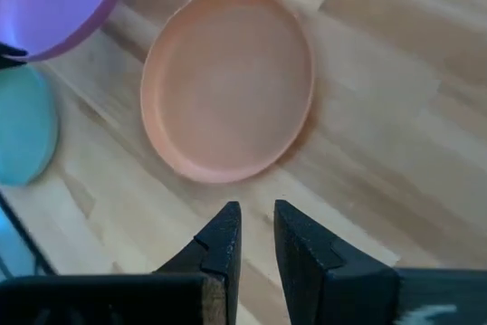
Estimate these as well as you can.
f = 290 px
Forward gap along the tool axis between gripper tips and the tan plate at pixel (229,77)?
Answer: ~21.3 centimeters
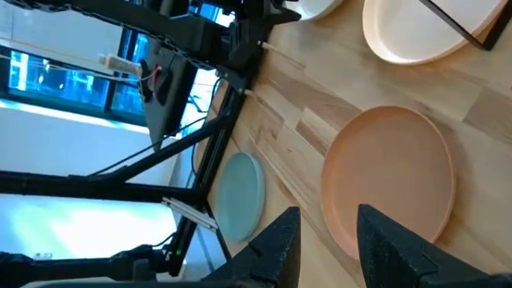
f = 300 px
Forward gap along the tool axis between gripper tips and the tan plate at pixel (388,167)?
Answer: ~24.6 centimeters
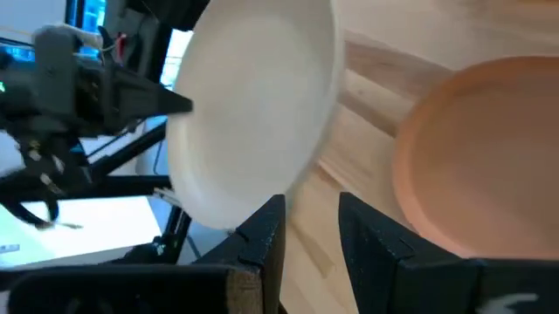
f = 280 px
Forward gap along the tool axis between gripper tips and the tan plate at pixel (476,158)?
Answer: ~15.3 centimeters
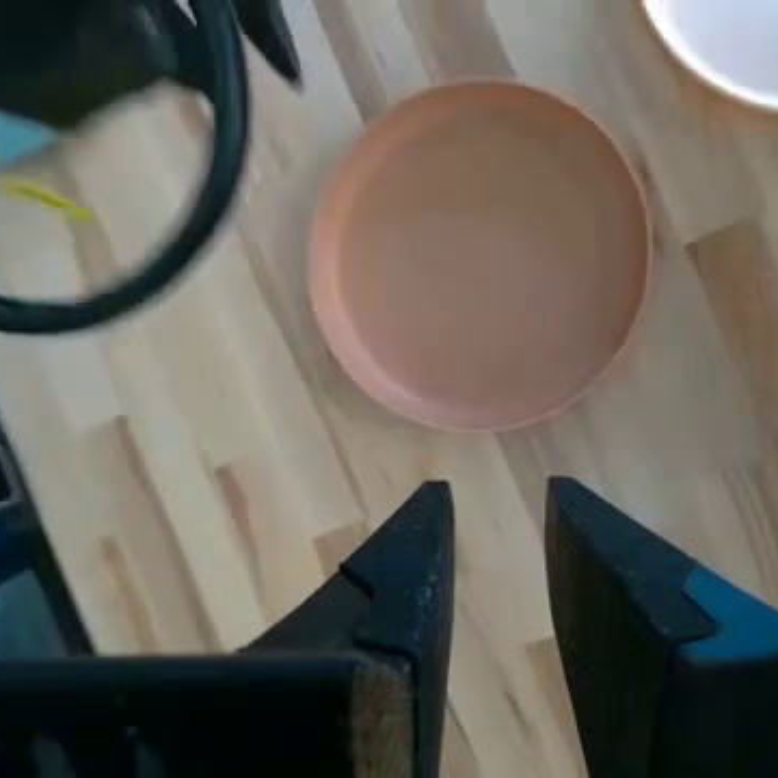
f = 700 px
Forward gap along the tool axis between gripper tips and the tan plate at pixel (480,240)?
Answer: ~30.1 centimeters
